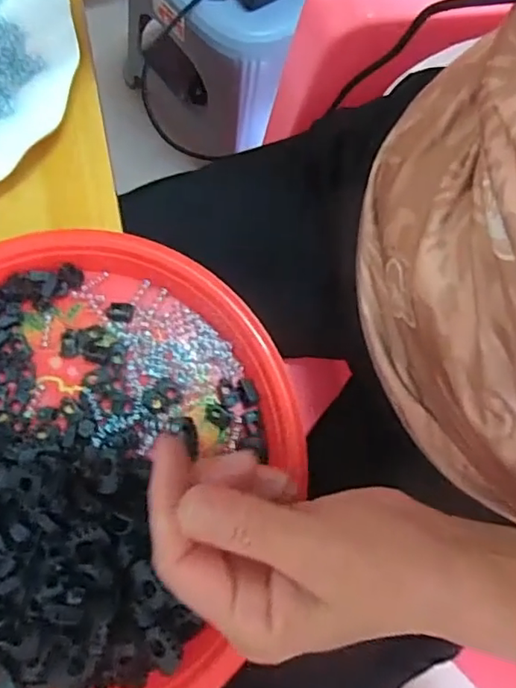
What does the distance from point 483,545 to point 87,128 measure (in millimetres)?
306

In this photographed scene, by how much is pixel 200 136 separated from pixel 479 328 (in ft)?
2.168

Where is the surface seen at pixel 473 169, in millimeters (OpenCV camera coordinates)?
(110, -93, 287)

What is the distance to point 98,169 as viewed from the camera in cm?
33.8

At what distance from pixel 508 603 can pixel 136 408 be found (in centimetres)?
18.5

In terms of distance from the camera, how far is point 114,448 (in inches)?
12.08

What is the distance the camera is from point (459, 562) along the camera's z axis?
247mm

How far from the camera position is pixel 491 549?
0.266 meters

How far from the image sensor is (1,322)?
12.34 inches

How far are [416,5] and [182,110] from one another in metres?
0.472

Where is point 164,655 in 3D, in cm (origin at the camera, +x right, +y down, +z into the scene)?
(-4.7, 14.1, 29.6)

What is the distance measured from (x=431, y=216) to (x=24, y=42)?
27.6 cm

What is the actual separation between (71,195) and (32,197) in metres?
0.023

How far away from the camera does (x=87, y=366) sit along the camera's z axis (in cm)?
32.0

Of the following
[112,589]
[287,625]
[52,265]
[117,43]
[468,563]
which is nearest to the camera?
[287,625]

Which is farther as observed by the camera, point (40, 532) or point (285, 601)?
point (40, 532)

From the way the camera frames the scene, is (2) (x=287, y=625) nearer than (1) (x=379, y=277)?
Yes

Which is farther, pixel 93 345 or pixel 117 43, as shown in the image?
pixel 117 43

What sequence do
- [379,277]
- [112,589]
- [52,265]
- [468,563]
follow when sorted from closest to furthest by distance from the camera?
[468,563], [112,589], [52,265], [379,277]

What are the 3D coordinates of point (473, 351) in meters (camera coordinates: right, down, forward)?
(0.102, -0.001, 0.285)

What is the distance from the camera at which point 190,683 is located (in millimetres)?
293

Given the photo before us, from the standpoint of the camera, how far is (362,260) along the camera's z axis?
0.363m

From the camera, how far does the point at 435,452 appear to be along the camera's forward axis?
0.365 m
